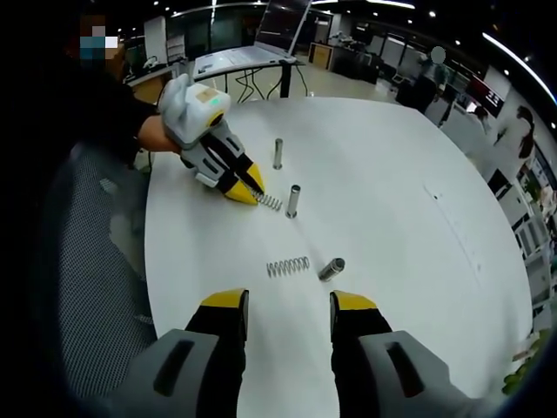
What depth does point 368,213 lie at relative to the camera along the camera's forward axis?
0.288m

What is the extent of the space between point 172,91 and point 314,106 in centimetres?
46.8

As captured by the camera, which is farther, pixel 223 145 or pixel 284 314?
pixel 223 145

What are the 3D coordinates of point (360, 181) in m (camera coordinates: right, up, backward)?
(0.143, 0.060, -0.328)

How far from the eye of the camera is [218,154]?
0.256 m

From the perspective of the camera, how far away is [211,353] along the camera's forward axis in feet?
0.162

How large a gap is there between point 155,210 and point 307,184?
268 millimetres

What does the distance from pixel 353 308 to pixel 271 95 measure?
9.715ft

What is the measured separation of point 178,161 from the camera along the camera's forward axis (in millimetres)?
323

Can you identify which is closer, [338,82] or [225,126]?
[225,126]

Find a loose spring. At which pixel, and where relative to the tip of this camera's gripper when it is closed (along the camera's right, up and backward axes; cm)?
(287,266), offset (-0.2, -0.7, -10.5)

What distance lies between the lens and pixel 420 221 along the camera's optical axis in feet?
0.953

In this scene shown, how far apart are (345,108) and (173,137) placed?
1.779 feet

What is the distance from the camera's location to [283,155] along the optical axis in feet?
1.141

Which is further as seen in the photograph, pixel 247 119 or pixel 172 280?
pixel 247 119

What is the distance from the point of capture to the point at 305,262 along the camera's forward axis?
23.4 cm

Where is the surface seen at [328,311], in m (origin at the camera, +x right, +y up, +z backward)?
(0.053, -0.121, -0.201)

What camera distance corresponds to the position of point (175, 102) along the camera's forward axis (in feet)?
0.442
